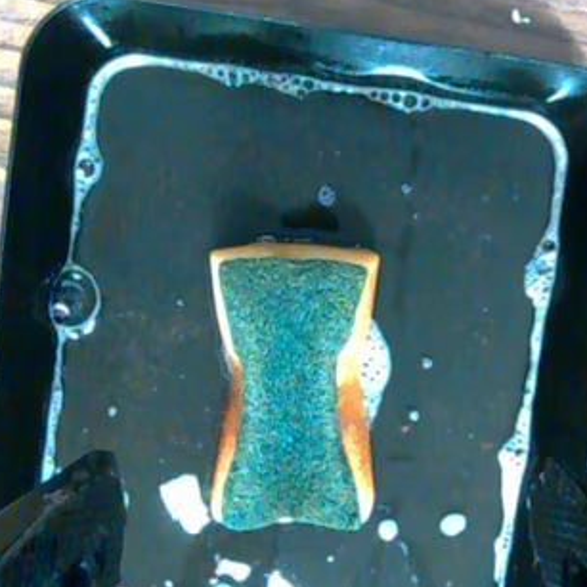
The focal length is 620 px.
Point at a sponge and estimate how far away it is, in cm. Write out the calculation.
Pixel: (295, 387)
Opposite edges: (295, 243), (295, 522)
Size in the image = 522 − 243 = 279 px
True size ≈ 8.9 cm
Depth = focal length × true size / size in the image = 620 × 8.9 / 279 = 19.8 cm
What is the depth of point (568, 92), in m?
0.199
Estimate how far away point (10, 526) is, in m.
0.068
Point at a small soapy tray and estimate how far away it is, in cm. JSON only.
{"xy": [18, 266], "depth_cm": 18.7}
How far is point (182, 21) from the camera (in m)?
0.187
